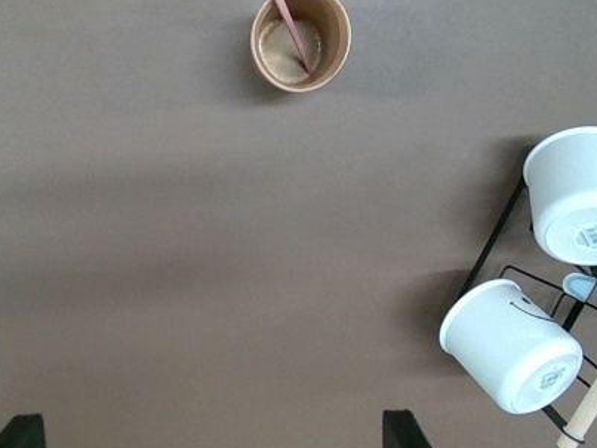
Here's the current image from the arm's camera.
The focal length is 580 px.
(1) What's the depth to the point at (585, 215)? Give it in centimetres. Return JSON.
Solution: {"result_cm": 47.4}
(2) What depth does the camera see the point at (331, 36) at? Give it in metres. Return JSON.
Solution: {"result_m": 0.510}
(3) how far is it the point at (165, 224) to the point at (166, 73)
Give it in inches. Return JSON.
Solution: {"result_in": 6.2}
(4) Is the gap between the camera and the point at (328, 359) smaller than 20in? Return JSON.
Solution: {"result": false}
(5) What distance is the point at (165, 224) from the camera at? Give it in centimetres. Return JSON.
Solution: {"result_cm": 60.1}
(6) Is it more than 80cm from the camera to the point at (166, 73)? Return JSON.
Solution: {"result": false}
